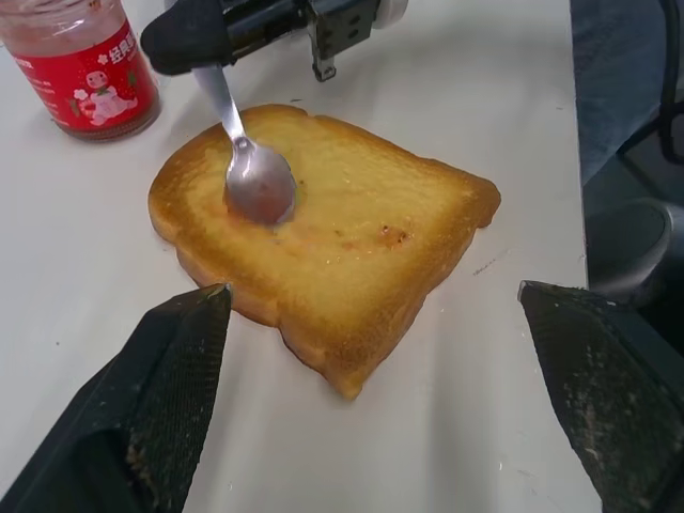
farther from lens, the surface at column 170, row 104 or the golden-yellow bread slice at column 331, row 242 ... surface at column 170, row 104
the surface at column 277, row 188 depth estimate (mm) ... 169
the surface at column 40, row 280–the golden-yellow bread slice at column 331, row 242 distance (mm) ... 131
the surface at column 475, row 204/the surface at column 114, row 72 farther from lens ... surface at column 114, row 72
